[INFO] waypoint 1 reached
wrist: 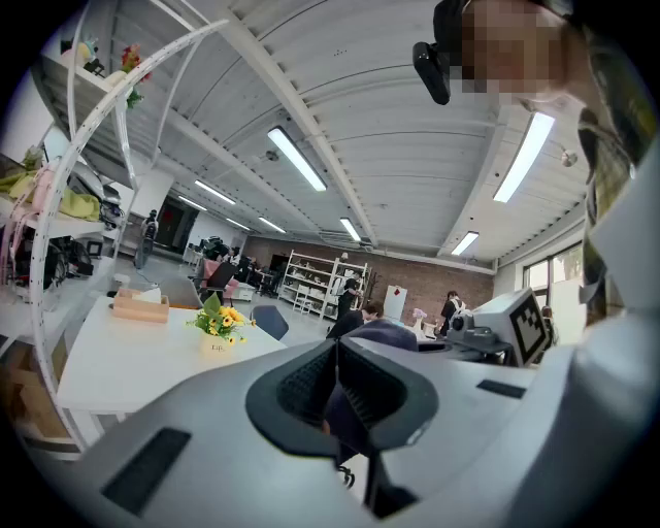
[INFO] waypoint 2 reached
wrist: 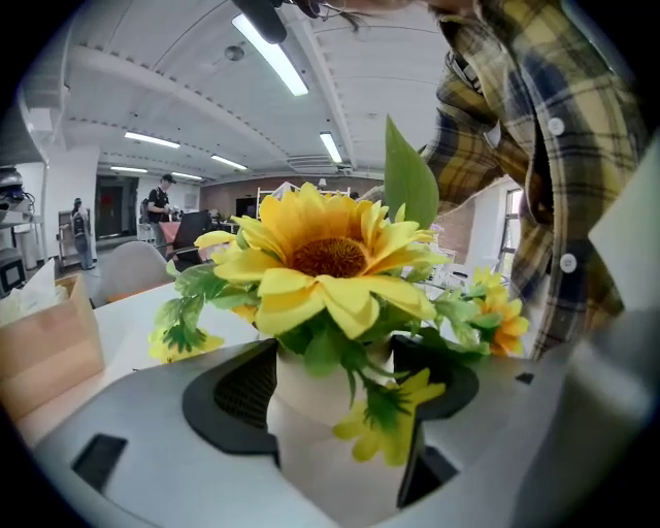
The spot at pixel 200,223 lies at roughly 124.4 cm from the camera.
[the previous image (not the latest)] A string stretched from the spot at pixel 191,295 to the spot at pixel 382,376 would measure 161.4 cm.
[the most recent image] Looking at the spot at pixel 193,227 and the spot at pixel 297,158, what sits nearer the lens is the spot at pixel 193,227.
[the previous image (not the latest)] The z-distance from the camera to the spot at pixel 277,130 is 136.9 cm.
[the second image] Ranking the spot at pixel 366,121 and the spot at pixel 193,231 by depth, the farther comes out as the spot at pixel 366,121.
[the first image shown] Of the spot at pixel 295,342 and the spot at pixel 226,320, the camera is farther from the spot at pixel 295,342.
